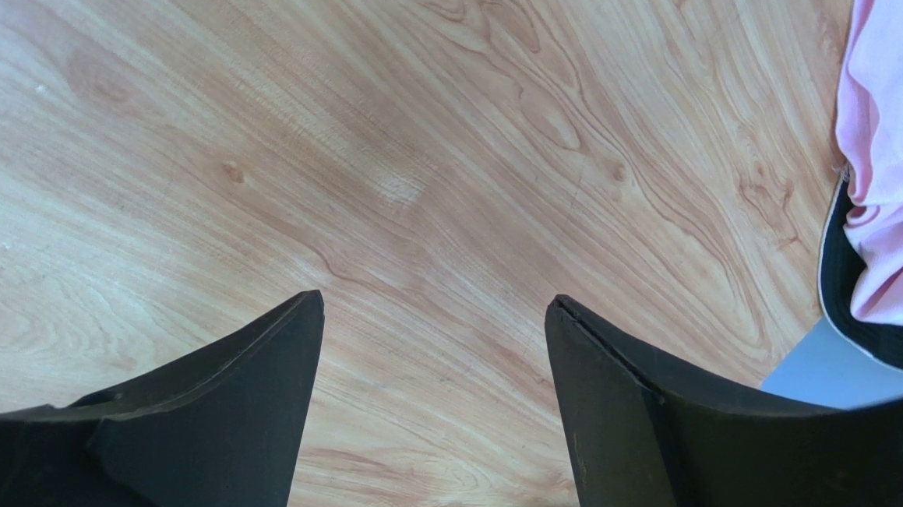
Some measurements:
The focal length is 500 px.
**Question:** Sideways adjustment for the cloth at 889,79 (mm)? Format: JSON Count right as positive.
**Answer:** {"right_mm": 263}

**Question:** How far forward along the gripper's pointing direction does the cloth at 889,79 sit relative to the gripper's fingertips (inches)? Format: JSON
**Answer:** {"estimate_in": 6.9}

